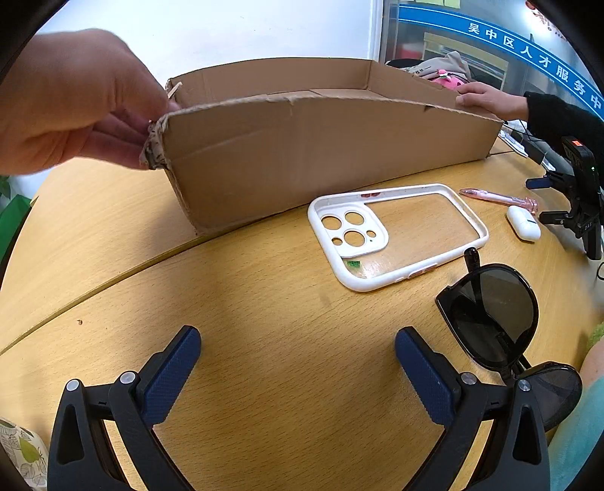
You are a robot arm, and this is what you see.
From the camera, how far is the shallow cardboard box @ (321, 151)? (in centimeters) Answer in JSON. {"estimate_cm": 13.8}
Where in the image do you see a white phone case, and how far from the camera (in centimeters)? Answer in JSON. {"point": [396, 234], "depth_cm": 16.6}
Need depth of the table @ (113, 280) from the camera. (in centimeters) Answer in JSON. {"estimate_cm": 14.5}
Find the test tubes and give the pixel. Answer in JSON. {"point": null}
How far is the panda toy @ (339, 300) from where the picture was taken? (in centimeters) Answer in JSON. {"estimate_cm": null}
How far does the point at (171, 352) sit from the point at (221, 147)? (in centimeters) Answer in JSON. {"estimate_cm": 10.2}
